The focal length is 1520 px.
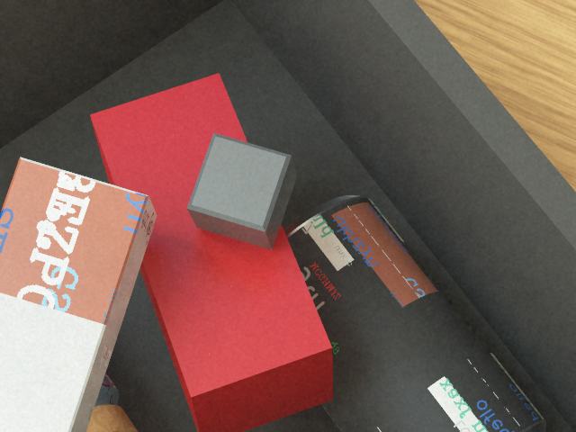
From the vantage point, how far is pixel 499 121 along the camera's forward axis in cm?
49.3

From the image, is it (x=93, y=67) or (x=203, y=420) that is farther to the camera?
(x=93, y=67)

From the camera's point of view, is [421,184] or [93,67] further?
[93,67]

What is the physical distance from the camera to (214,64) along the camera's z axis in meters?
0.69

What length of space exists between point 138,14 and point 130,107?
0.10m

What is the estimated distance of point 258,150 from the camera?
0.52m

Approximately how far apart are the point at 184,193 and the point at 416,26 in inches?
4.25

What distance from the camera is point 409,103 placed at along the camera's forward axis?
0.54 m

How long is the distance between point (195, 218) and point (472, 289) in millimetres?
151

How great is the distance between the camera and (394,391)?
1.872 ft

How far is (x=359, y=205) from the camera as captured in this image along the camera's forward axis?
60.4cm

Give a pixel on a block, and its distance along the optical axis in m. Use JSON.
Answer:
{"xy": [211, 280], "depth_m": 0.536}

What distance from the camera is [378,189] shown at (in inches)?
26.18

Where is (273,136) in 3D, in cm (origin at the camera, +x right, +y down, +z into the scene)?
(-0.7, -3.5, 67.6)

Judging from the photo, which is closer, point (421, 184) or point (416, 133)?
point (416, 133)

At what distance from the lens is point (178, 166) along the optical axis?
1.830ft

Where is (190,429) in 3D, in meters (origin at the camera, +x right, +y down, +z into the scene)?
(-0.041, 0.089, 0.635)

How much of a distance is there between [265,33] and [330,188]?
0.08 metres
